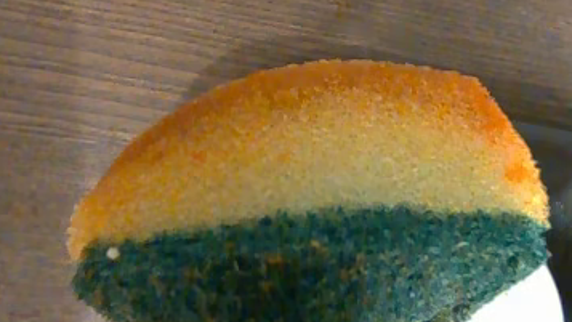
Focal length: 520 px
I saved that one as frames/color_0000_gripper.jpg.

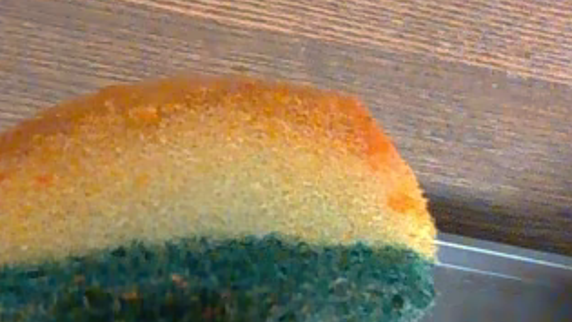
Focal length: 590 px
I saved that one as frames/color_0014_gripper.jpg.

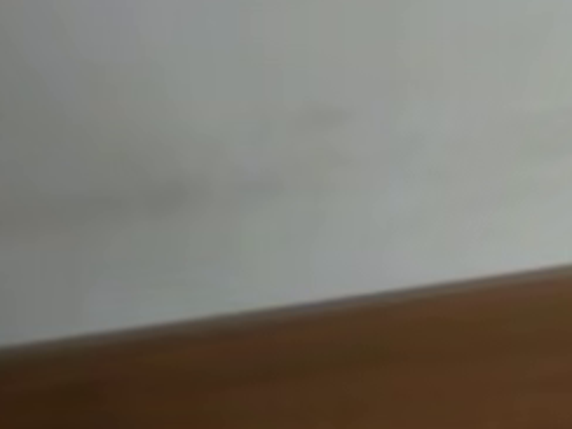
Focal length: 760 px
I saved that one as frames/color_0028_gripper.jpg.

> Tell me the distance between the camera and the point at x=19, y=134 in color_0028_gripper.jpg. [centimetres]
56.4
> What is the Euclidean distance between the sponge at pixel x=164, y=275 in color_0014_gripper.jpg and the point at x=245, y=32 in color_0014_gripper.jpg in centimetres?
18.6
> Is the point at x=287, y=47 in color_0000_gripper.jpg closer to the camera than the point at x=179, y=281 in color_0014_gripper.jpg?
No.
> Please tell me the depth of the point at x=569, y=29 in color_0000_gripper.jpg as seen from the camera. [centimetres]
23.4
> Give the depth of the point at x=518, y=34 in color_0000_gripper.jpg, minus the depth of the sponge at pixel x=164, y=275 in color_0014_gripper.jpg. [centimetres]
17.0
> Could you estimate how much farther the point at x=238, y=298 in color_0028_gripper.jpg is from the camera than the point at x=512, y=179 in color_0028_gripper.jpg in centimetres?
8.8
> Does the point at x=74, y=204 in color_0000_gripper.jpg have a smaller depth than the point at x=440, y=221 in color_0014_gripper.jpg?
Yes.
